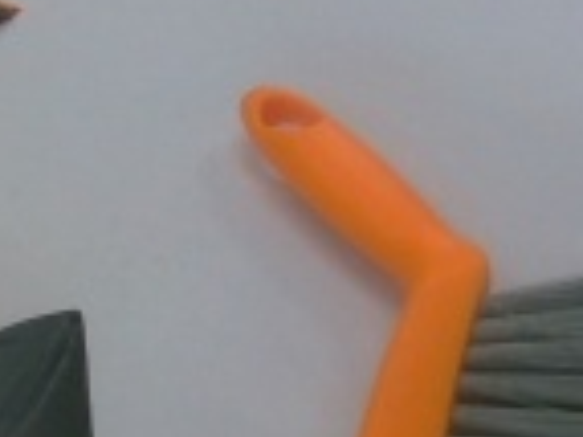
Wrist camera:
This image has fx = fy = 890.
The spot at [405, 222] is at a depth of nine inches.
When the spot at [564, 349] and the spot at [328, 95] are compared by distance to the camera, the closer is the spot at [564, 349].
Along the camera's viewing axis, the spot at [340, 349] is eight inches out.
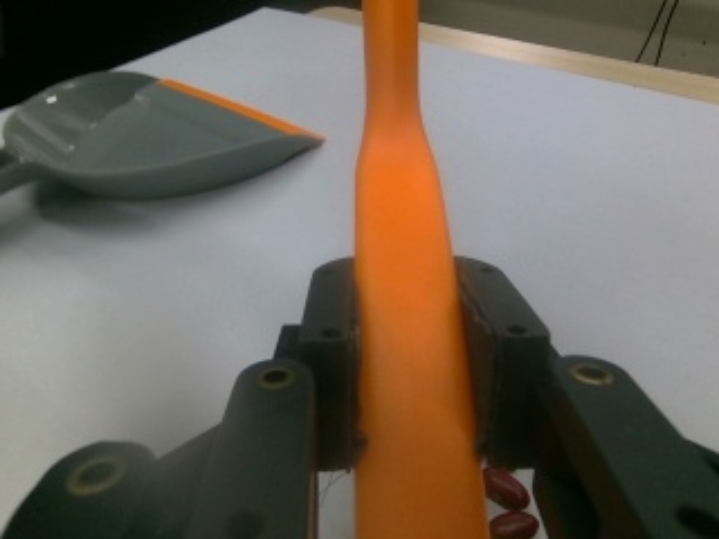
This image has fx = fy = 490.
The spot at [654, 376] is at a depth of seven inches.
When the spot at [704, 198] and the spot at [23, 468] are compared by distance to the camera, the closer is the spot at [23, 468].
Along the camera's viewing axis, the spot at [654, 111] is thirteen inches out.
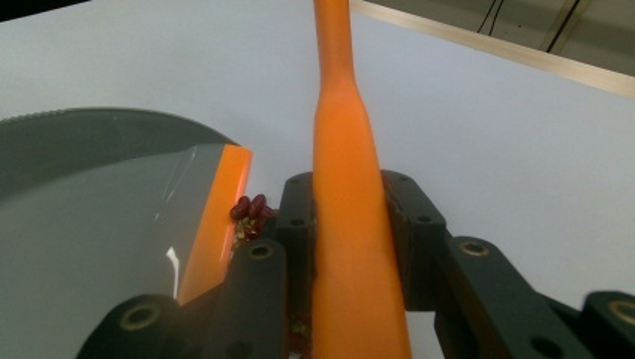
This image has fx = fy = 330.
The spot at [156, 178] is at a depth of seven inches.
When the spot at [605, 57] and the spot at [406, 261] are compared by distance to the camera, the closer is the spot at [406, 261].
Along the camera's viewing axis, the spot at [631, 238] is seven inches out.
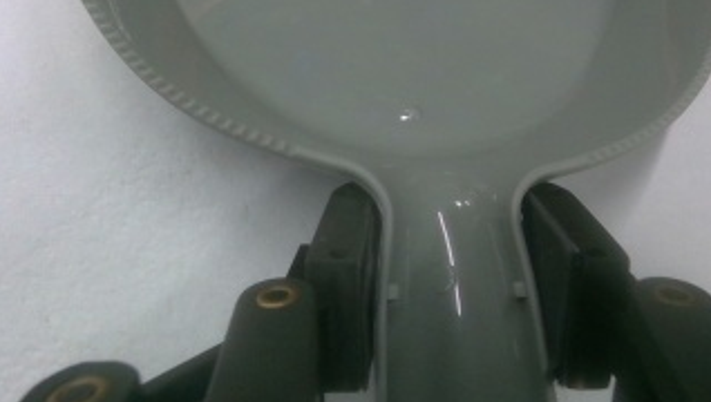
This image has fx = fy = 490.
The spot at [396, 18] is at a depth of six inches.
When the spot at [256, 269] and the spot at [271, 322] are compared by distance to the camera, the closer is the spot at [271, 322].
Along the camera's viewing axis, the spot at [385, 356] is three inches out.
